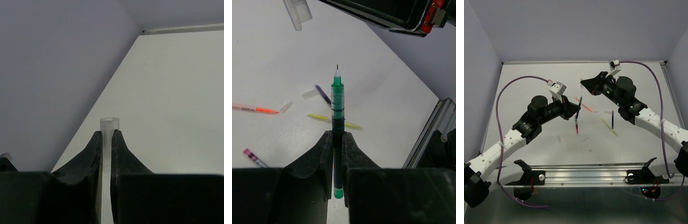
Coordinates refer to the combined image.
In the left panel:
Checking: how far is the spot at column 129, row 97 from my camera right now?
The spot at column 129, row 97 is at a depth of 644 mm.
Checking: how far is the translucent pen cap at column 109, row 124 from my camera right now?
The translucent pen cap at column 109, row 124 is at a depth of 143 mm.
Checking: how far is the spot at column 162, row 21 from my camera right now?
The spot at column 162, row 21 is at a depth of 690 mm.
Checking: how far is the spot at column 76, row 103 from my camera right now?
The spot at column 76, row 103 is at a depth of 739 mm.
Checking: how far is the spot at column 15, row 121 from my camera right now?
The spot at column 15, row 121 is at a depth of 642 mm.
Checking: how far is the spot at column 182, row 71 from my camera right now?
The spot at column 182, row 71 is at a depth of 557 mm.
